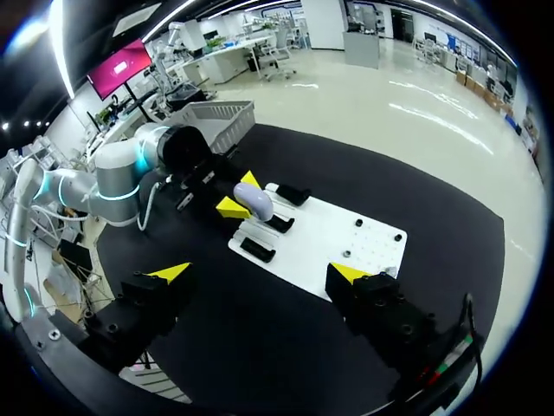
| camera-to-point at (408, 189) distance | 0.30m. |
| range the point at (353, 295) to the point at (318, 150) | 0.39m. |
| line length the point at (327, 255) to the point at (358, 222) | 0.08m. |
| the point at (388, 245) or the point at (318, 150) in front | The point at (388, 245). |
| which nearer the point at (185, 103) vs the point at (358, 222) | The point at (358, 222). |
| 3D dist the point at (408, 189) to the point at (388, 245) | 0.14m. |
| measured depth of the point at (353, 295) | 0.07m. |
